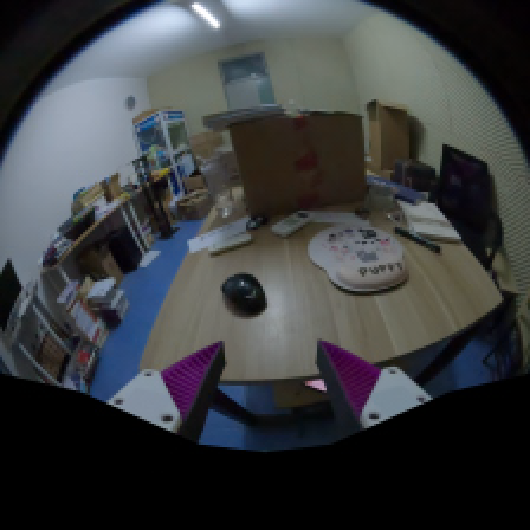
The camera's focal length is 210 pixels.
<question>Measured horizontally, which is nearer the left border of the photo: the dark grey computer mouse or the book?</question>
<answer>the dark grey computer mouse</answer>
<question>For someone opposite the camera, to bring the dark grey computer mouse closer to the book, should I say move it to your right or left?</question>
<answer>left</answer>
